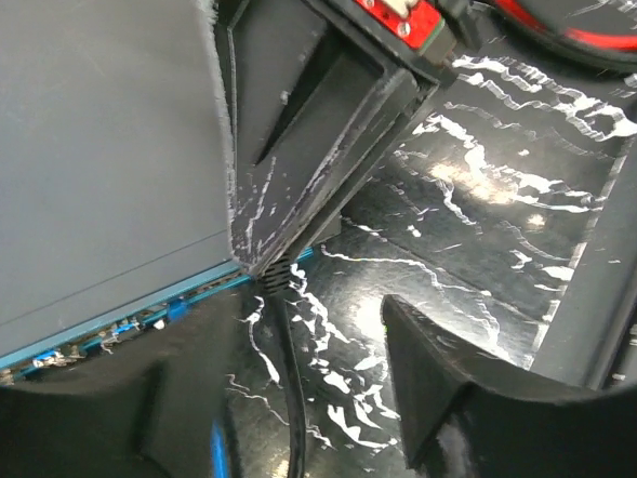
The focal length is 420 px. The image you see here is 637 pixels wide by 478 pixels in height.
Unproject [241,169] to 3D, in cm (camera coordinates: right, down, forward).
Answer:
(-2.4, -2.2, 13.4)

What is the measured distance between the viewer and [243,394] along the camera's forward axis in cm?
23.7

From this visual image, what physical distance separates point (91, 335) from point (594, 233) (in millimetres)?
294

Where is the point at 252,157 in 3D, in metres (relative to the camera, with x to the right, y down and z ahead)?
(-0.020, -0.025, 0.130)

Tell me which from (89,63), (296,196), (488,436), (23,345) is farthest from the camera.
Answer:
(89,63)

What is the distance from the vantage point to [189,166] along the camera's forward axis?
229 millimetres

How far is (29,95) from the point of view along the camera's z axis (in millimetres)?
249

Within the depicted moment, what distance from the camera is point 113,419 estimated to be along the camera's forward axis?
5.7 centimetres

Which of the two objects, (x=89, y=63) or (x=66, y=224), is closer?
(x=66, y=224)

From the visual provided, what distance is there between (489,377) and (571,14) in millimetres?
311

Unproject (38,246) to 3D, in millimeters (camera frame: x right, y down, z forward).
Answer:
(-150, 4, 223)

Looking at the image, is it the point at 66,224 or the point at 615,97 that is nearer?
the point at 66,224

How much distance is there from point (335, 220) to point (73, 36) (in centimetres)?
19.7

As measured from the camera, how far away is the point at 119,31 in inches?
10.11

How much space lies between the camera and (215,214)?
22.0cm

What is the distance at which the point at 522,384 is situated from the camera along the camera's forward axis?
0.235ft

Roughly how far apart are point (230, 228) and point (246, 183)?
0.017m

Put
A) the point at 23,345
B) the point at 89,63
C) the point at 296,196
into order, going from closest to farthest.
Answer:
the point at 296,196
the point at 23,345
the point at 89,63

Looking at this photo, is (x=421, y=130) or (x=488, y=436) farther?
(x=421, y=130)

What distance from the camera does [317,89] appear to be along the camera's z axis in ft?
0.379

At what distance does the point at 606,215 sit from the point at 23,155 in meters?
0.343

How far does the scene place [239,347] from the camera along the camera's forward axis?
0.244 meters

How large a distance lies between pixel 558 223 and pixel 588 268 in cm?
3.1
